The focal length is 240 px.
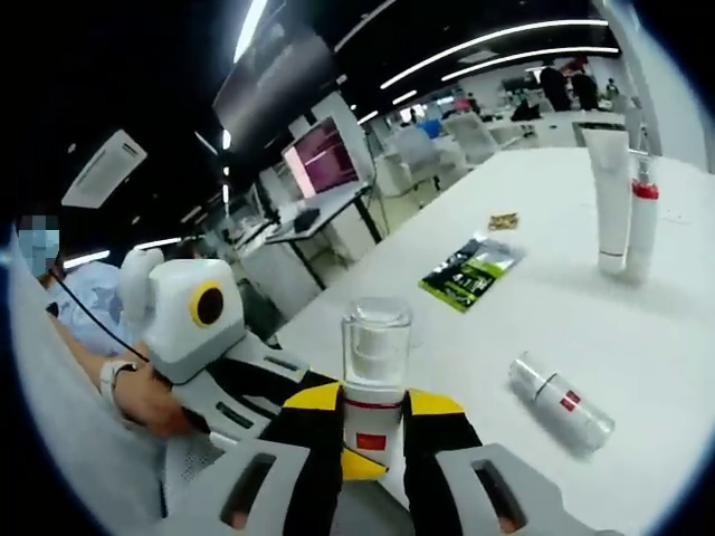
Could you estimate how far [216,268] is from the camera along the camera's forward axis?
0.118m

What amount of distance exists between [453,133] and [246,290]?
209.0 cm

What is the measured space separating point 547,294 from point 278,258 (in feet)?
5.742

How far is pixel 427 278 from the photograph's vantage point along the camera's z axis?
389 mm

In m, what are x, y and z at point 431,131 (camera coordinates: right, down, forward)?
(0.707, -1.778, 2.361)

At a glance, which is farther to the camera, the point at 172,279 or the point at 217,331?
the point at 217,331

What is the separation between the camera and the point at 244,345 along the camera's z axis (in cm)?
15.1

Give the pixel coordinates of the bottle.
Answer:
(561, 401)

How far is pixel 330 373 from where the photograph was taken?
1.045ft

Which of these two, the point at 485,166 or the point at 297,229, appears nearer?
the point at 297,229

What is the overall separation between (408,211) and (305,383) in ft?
9.283

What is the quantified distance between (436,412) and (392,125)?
5.558 meters

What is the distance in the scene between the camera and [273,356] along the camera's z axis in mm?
155

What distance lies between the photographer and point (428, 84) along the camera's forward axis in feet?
11.858

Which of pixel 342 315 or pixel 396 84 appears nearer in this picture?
pixel 342 315

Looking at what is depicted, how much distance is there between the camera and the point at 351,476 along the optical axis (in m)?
0.088

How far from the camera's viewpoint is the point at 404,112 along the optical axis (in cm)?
416.4

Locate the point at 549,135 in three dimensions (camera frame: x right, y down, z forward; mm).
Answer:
(1573, -1288, 1365)
